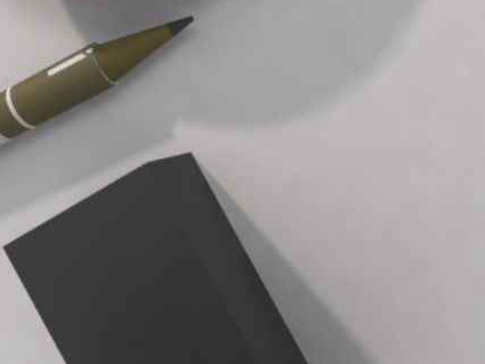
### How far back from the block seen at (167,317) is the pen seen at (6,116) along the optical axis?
2.2 cm

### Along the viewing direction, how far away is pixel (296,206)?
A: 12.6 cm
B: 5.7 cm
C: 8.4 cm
A

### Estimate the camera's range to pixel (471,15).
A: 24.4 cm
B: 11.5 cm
B

